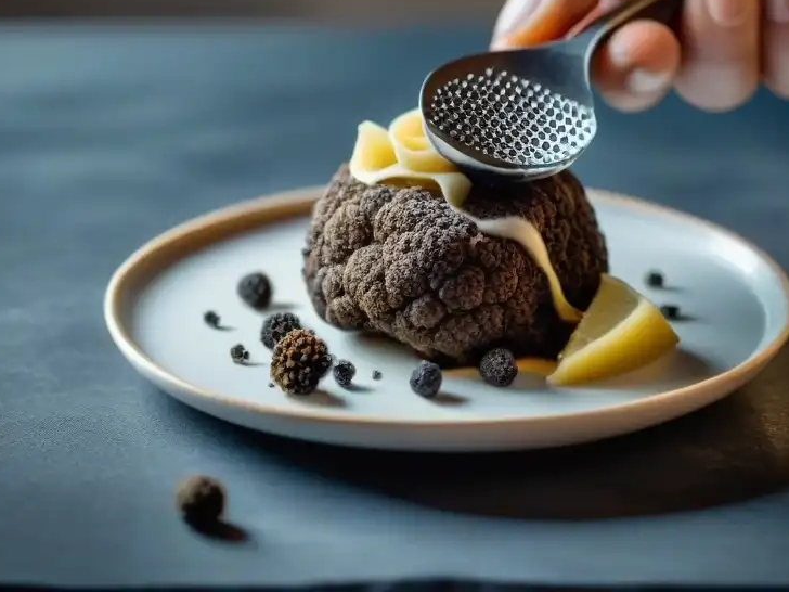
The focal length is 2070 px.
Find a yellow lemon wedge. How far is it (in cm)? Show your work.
Position in the image: (613, 336)
Opposite edges: (550, 382), (656, 307)
Size in pixels = √((656 - 550)² + (382 - 307)²) = 130 px
Actual size ≈ 3.0 cm
Depth = focal length × actual size / size in pixels = 2070 × 3.0 / 130 = 47.8 cm
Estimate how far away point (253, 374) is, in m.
0.478
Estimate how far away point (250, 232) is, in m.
0.568
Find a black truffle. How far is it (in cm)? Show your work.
Position in the image: (450, 266)
Opposite edges: (302, 261), (607, 268)
Size in pixels = √((607 - 302)² + (268 - 261)²) = 305 px
Actual size ≈ 7.3 cm
Depth = focal length × actual size / size in pixels = 2070 × 7.3 / 305 = 49.5 cm
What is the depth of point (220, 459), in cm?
44.9
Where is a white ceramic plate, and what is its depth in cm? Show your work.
Position in the image: (466, 407)
Opposite edges: (111, 329), (788, 334)
Size in pixels = √((788 - 111)² + (334 - 329)²) = 677 px
Actual size ≈ 16.2 cm
Depth = focal length × actual size / size in pixels = 2070 × 16.2 / 677 = 49.5 cm
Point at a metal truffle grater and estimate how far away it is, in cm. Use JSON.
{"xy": [554, 78], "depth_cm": 53.5}
